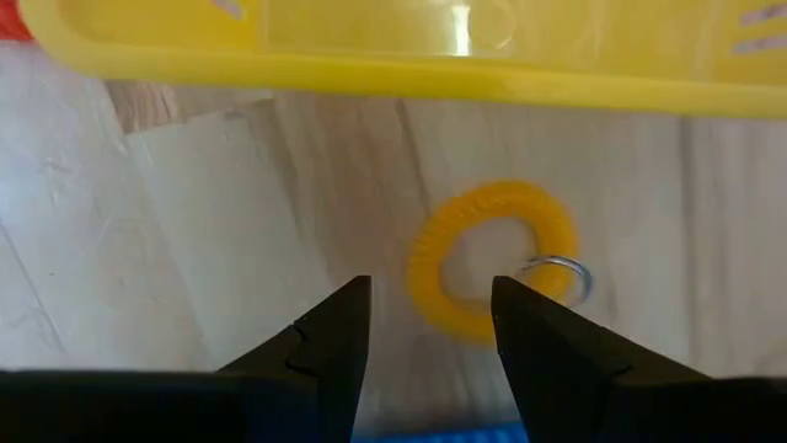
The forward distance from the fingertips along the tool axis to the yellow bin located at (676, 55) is 2.5 centimeters.
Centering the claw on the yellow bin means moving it 6.8 centimeters to the right and 6.1 centimeters up.
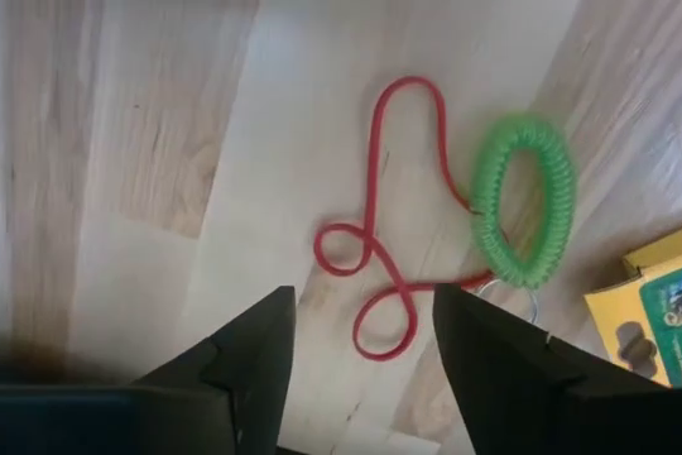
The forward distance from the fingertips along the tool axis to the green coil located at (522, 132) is 3.8 centimeters.
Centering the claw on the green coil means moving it 5.1 centimeters to the right and 4.1 centimeters up.
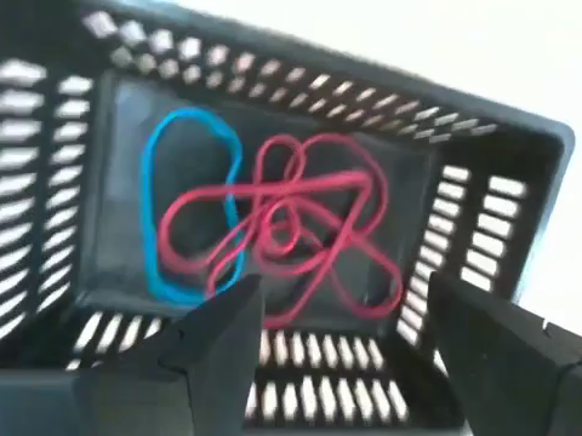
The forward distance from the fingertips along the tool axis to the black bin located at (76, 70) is 2.5 centimeters.
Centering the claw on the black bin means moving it 8.0 centimeters to the left and 5.8 centimeters up.
